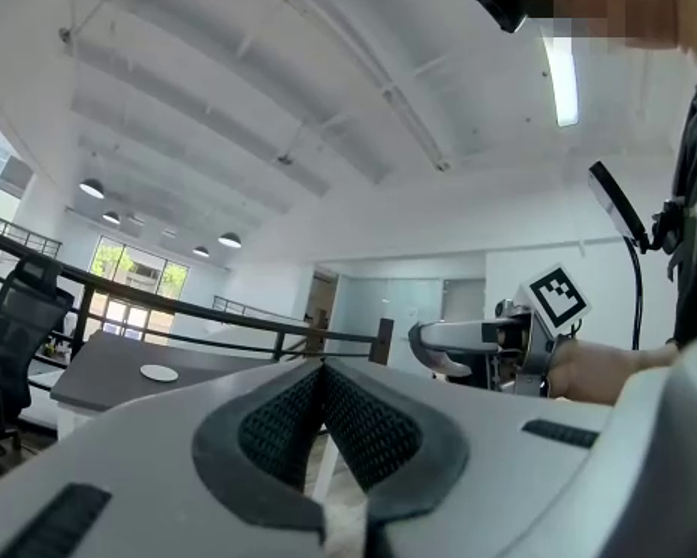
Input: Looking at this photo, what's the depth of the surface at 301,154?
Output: 3.64 m
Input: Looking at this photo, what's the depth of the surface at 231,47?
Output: 1.61 m
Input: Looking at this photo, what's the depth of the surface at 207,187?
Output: 4.84 m
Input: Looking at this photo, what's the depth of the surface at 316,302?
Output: 6.61 m
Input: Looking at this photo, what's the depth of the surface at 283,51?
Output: 1.74 m
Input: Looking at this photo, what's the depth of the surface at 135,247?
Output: 5.35 m
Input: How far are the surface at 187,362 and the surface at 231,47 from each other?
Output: 3.26 m
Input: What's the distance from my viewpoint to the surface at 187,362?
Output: 1.04 m
